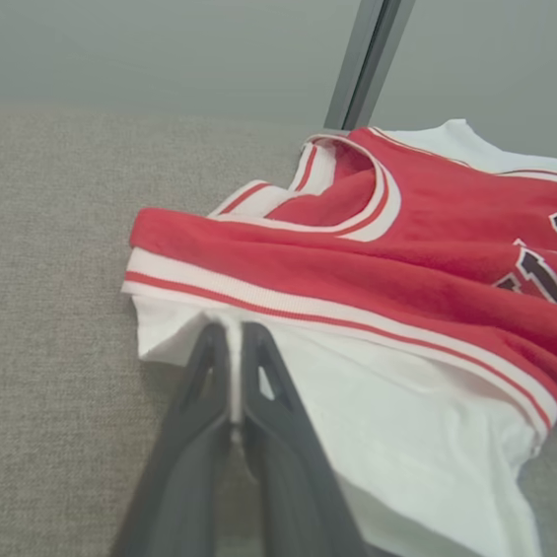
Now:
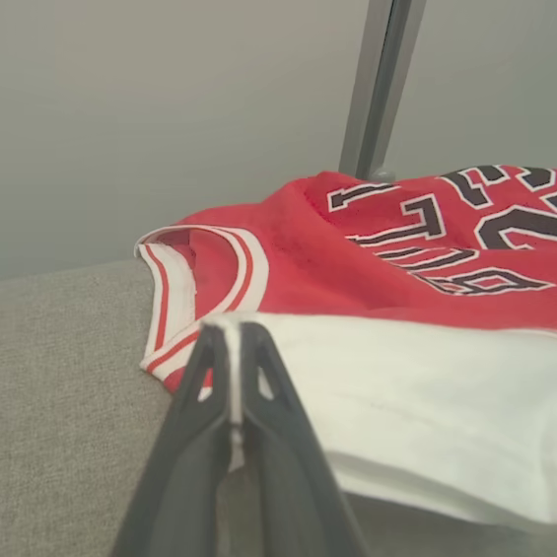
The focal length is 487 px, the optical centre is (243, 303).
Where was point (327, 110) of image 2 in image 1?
[343, 17]
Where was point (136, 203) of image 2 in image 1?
[165, 77]
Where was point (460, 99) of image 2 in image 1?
[470, 28]
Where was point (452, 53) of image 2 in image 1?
out of view
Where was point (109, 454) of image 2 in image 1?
[104, 148]
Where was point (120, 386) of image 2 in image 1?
[120, 124]
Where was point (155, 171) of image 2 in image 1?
[184, 48]
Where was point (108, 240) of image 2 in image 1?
[137, 108]
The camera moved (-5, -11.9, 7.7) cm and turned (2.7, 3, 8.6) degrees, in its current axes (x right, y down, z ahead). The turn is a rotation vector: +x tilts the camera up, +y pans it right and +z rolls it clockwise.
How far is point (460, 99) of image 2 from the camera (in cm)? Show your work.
Match in image 1: (470, 28)
Lens distortion: too large to triangulate
Estimated depth ≈ 55.2 cm
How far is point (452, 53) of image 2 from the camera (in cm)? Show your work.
Match in image 1: out of view, so can't triangulate
Estimated depth ≈ 51.4 cm
